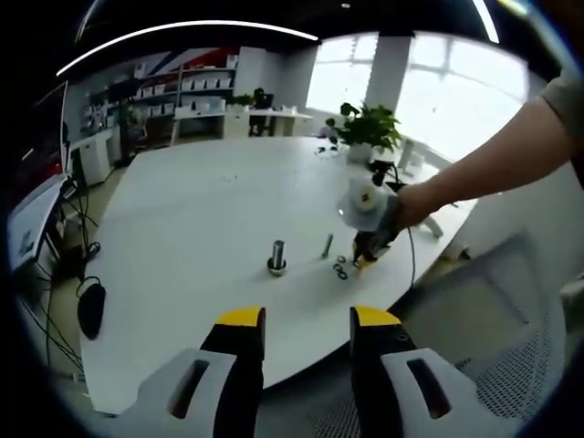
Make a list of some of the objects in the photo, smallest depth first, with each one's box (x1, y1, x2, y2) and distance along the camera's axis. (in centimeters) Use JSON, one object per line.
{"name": "metal bolt", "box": [272, 240, 285, 269], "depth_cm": 30.9}
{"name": "white desk", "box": [81, 138, 470, 413], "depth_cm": 37.2}
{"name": "green potted plant", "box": [335, 102, 402, 163], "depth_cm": 90.6}
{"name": "green potted plant", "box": [226, 94, 255, 112], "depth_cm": 282.6}
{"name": "white desk", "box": [171, 108, 313, 146], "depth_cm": 322.9}

